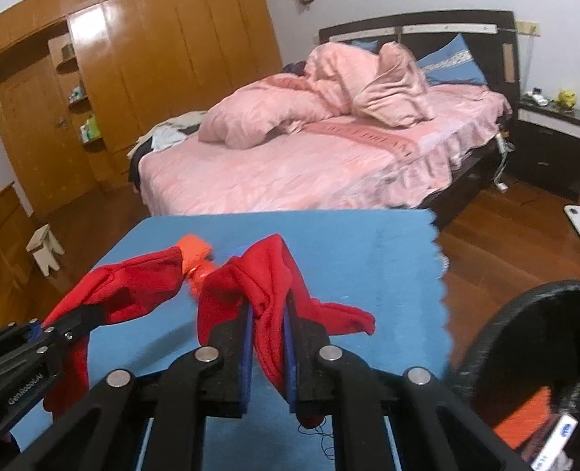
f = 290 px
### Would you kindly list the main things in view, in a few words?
Red cloth, blue tabletop, bed, pillows, wooden cupboards, small stool, black round container, black grippers

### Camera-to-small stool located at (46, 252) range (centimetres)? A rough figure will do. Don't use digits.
One hundred forty-three centimetres

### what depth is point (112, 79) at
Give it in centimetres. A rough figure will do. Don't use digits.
Two hundred seventeen centimetres

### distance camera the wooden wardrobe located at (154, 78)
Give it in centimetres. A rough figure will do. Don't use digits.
Two hundred forty-three centimetres

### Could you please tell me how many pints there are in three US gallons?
There are 24 US pints in three US gallons.

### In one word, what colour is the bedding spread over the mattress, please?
Pink

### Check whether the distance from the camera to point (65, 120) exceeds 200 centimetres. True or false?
True

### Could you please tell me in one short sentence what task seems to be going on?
A gripper seems to be picking up or moving a piece of cloth over a table.

